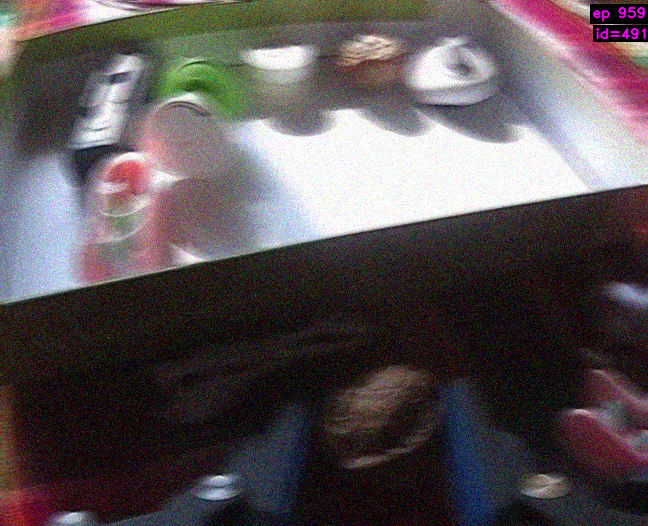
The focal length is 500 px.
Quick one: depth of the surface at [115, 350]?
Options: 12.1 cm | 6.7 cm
12.1 cm
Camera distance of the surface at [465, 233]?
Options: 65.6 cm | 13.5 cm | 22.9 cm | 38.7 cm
13.5 cm
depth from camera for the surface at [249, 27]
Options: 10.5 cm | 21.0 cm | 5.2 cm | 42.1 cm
21.0 cm
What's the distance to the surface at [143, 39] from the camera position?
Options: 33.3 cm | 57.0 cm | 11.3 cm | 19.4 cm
19.4 cm
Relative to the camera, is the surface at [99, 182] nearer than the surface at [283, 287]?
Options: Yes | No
No
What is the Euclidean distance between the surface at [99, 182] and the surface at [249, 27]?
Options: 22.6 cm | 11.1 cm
11.1 cm
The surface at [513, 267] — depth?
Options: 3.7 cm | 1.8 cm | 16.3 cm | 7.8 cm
16.3 cm
